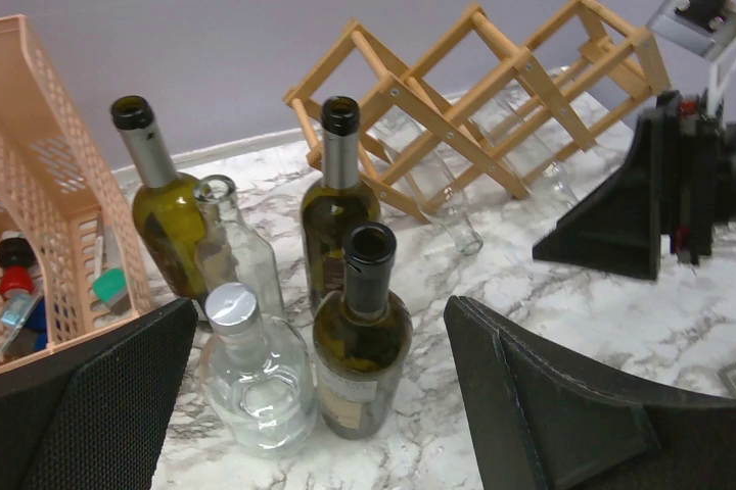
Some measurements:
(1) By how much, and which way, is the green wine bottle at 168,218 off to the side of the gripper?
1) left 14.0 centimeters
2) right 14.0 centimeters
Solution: 1)
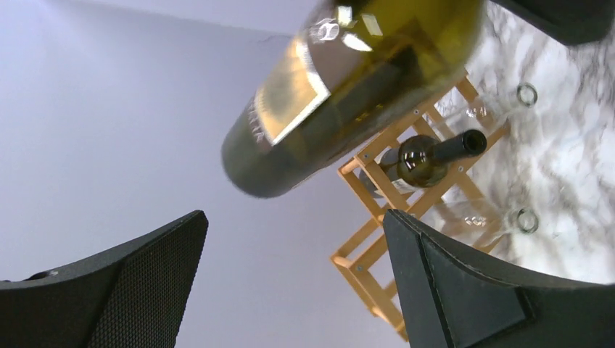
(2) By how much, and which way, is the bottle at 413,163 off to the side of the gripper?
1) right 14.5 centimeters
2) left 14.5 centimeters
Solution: 1)
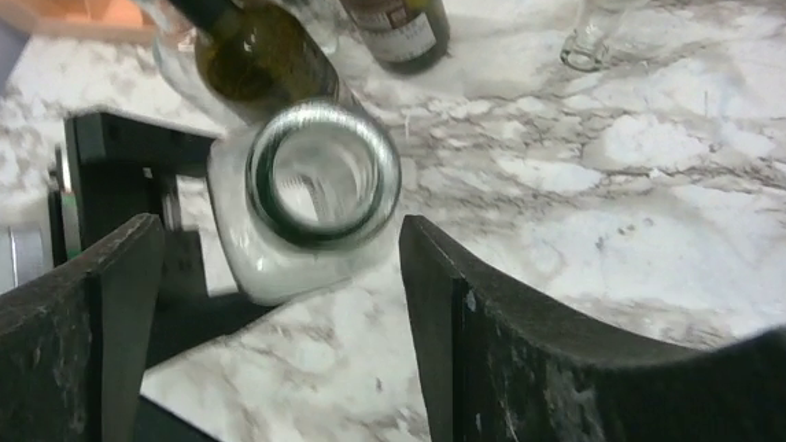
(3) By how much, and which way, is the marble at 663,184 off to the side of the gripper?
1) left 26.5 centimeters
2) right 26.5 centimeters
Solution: 2)
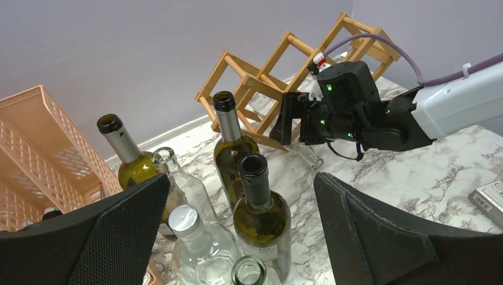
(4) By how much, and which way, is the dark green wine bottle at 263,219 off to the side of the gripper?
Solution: Right 1.8 centimeters.
